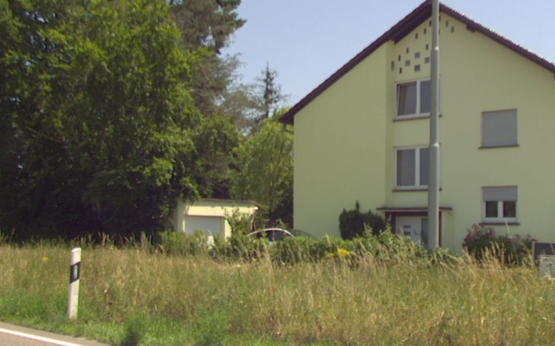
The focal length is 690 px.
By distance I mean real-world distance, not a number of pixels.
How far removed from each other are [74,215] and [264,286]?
85.1 feet

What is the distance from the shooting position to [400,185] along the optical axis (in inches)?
1114

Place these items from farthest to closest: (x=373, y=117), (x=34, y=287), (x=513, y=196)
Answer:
(x=373, y=117), (x=513, y=196), (x=34, y=287)

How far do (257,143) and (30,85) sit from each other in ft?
39.2

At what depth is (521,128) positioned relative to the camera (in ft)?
81.2

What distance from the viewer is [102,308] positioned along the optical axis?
10170 mm

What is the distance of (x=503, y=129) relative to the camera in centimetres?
2523

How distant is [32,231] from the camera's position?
34.7m

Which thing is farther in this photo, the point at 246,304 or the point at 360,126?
the point at 360,126

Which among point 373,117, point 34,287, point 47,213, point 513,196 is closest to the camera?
point 34,287

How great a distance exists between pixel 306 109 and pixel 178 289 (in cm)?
2009

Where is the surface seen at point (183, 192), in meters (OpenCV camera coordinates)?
(-4.04, 0.84, 29.40)

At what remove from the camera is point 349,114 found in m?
28.6

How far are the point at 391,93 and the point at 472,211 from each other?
18.9 ft

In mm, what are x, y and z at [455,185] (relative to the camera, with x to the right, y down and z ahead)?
(6700, 489, 26159)

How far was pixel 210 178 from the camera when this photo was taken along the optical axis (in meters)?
46.4

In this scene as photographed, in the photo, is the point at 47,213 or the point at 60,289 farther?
the point at 47,213

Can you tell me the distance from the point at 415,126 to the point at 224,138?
826 cm

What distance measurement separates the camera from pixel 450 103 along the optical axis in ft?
86.7

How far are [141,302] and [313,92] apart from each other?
20198 millimetres

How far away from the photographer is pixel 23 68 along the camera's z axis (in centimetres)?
3642

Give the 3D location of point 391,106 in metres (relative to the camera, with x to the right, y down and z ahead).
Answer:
(4.60, -2.60, 28.05)

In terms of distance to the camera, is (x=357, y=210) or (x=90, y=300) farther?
(x=357, y=210)
